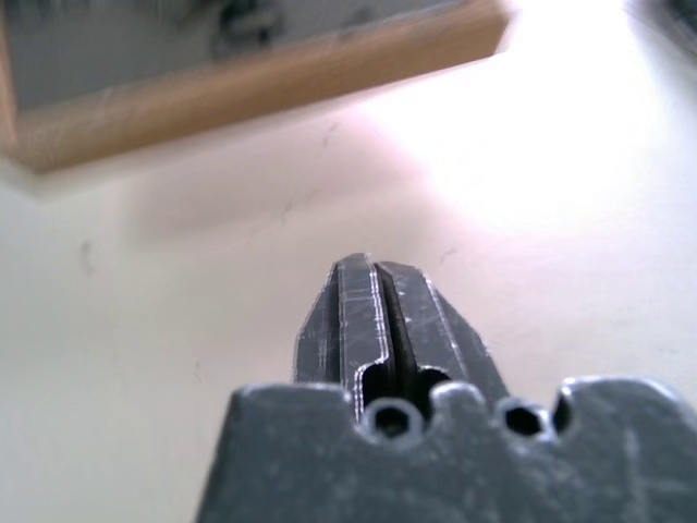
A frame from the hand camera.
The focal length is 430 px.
Estimate the camera's range to pixel (431, 178).
(A) 18.5 cm (B) 5.9 cm (C) 12.7 cm (D) 8.7 cm
(A) 18.5 cm
Could you check if pixel (624, 321) is closer to the camera than 34 cm?
(A) No (B) Yes
(B) Yes
whats closer to the camera pixel (634, 417) or pixel (198, 378)
(A) pixel (198, 378) (B) pixel (634, 417)
(B) pixel (634, 417)
Depth estimate for pixel (258, 406), please.
(A) 9.5 cm (B) 18.0 cm (C) 5.0 cm
(C) 5.0 cm
I want to know how far pixel (359, 309) is from the camera.
(A) 23.6 cm (B) 7.2 cm (C) 13.1 cm
(B) 7.2 cm
Compute the depth of pixel (321, 352) in camera coordinates.
(A) 4.3 cm (B) 10.4 cm (C) 6.7 cm (D) 2.8 cm
(C) 6.7 cm
